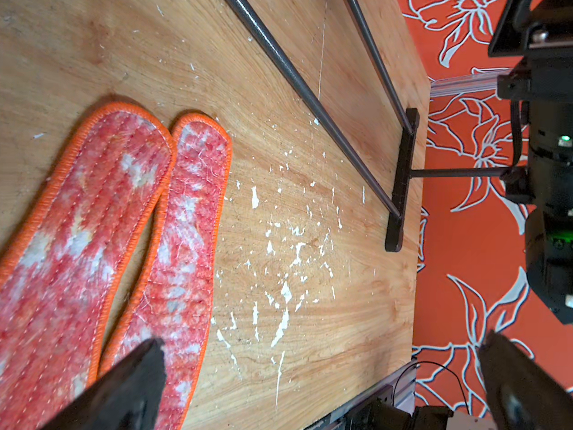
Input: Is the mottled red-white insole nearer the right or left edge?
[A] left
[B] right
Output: A
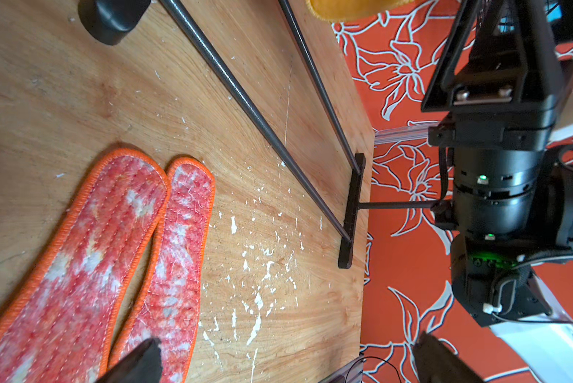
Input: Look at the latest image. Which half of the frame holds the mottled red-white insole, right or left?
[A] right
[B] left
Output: B
